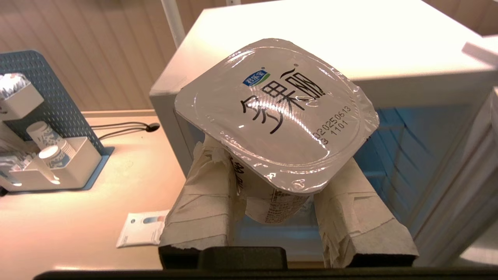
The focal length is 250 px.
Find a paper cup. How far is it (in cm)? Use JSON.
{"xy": [45, 137], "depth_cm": 77.6}
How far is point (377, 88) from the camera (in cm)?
24.9
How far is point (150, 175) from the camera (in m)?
0.834
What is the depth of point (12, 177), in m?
0.800
